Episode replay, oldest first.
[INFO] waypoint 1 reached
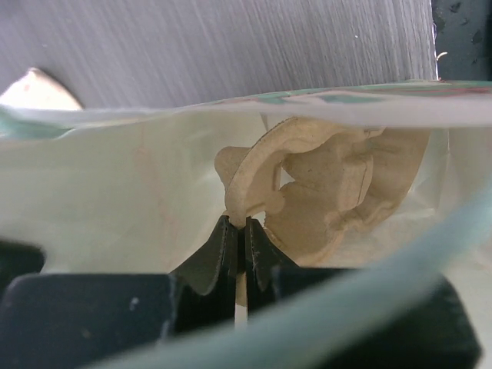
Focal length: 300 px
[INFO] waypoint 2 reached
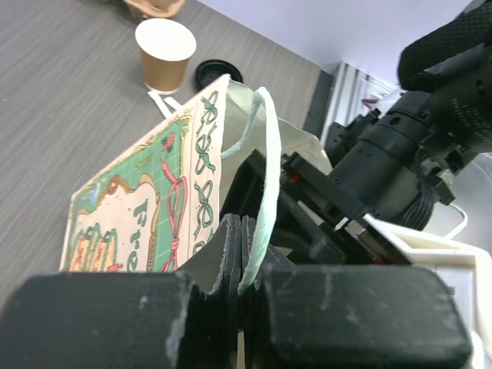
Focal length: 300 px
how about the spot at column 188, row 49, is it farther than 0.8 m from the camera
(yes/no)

No.

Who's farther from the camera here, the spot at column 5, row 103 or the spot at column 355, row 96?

The spot at column 355, row 96.

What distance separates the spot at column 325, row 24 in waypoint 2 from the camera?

Depth: 0.677 m.

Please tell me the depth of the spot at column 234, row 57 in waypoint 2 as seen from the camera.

About 0.620 m.

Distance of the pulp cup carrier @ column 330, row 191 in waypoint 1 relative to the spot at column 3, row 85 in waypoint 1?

I'd say 0.539 m.

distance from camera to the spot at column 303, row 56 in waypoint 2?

I'd say 0.754 m.

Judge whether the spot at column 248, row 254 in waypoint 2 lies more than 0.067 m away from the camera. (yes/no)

Yes.

